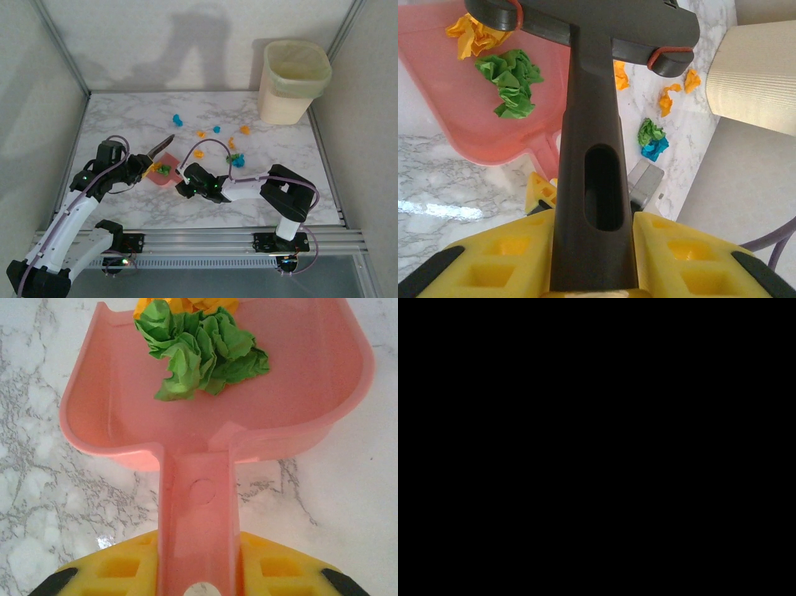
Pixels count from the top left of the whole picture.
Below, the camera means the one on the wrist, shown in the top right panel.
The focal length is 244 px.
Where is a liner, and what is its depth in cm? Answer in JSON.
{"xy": [755, 75], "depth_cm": 52.4}
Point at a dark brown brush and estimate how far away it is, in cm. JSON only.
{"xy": [591, 181], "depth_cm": 8.8}
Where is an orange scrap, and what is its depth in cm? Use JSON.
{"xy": [473, 35], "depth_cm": 17.5}
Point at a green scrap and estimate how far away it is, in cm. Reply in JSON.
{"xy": [510, 84], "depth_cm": 19.7}
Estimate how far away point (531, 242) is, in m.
0.07
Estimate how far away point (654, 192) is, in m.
0.19
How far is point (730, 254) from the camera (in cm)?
6.4
